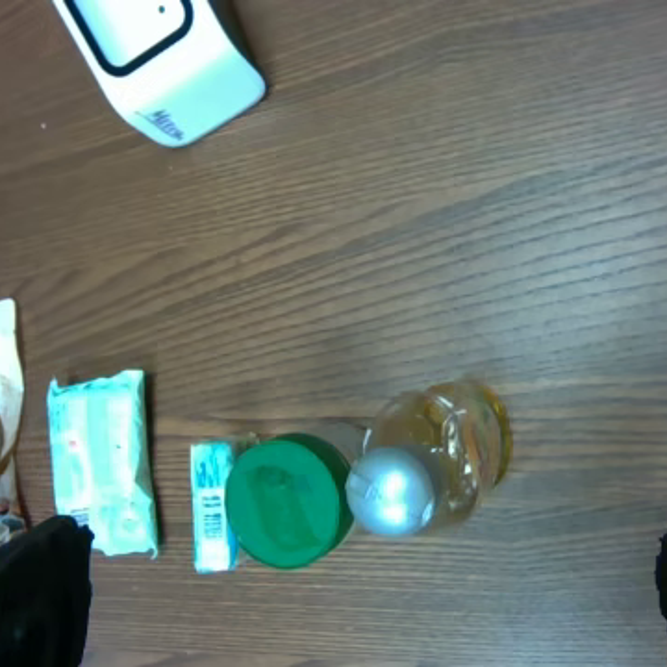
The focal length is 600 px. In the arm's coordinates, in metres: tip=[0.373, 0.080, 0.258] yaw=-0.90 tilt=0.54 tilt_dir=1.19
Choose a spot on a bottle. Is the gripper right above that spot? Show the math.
Bottle: pixel (434, 462)
Going straight down, the gripper lands at: (521, 407)
Gap right in the picture: about -0.019 m
Gap up in the picture: about -0.008 m
Picture right, in the arm's axes = (cos(yaw), sin(yaw)) = (cos(-0.90), sin(-0.90)) = (0.622, -0.783)
Picture up, in the arm's axes = (-sin(yaw), cos(yaw)) = (0.783, 0.622)
Move = gap right * picture right + gap up * picture up = -0.019 * (0.622, -0.783) + (-0.008) * (0.783, 0.622) = (-0.018, 0.010) m
Goal = tip + move = (0.373, 0.080) + (-0.018, 0.010) = (0.355, 0.090) m
Distance to move = sqrt((-0.018)^2 + 0.010^2) = 0.021 m
Lined up (within 0.02 m)? 0.021 >= 0.02, so no
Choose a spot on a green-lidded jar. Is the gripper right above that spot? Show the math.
Green-lidded jar: pixel (289, 515)
Going straight down, the gripper lands at: (521, 407)
Gap right in the picture: about -0.107 m
Gap up in the picture: about -0.051 m
Picture right, in the arm's axes = (cos(yaw), sin(yaw)) = (cos(-0.90), sin(-0.90)) = (0.622, -0.783)
Picture up, in the arm's axes = (-sin(yaw), cos(yaw)) = (0.783, 0.622)
Move = gap right * picture right + gap up * picture up = -0.107 * (0.622, -0.783) + (-0.051) * (0.783, 0.622) = (-0.106, 0.052) m
Goal = tip + move = (0.373, 0.080) + (-0.106, 0.052) = (0.267, 0.132) m
Distance to move = sqrt((-0.106)^2 + 0.052^2) = 0.118 m
Lined up (within 0.02 m)? 0.118 >= 0.02, so no
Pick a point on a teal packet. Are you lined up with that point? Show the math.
Teal packet: pixel (95, 408)
Going straight down, the gripper lands at: (521, 407)
Gap right in the picture: about -0.284 m
Gap up in the picture: about -0.010 m
Picture right, in the arm's axes = (cos(yaw), sin(yaw)) = (cos(-0.90), sin(-0.90)) = (0.622, -0.783)
Picture up, in the arm's axes = (-sin(yaw), cos(yaw)) = (0.783, 0.622)
Move = gap right * picture right + gap up * picture up = -0.284 * (0.622, -0.783) + (-0.010) * (0.783, 0.622) = (-0.184, 0.216) m
Goal = tip + move = (0.373, 0.080) + (-0.184, 0.216) = (0.189, 0.296) m
Distance to move = sqrt((-0.184)^2 + 0.216^2) = 0.284 m
Lined up (within 0.02 m)? 0.284 >= 0.02, so no
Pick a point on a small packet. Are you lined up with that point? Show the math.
Small packet: pixel (212, 454)
Going straight down, the gripper lands at: (521, 407)
Gap right in the picture: about -0.174 m
Gap up in the picture: about -0.030 m
Picture right, in the arm's axes = (cos(yaw), sin(yaw)) = (cos(-0.90), sin(-0.90)) = (0.622, -0.783)
Picture up, in the arm's axes = (-sin(yaw), cos(yaw)) = (0.783, 0.622)
Move = gap right * picture right + gap up * picture up = -0.174 * (0.622, -0.783) + (-0.030) * (0.783, 0.622) = (-0.132, 0.118) m
Goal = tip + move = (0.373, 0.080) + (-0.132, 0.118) = (0.241, 0.198) m
Distance to move = sqrt((-0.132)^2 + 0.118^2) = 0.177 m
Lined up (within 0.02 m)? 0.177 >= 0.02, so no
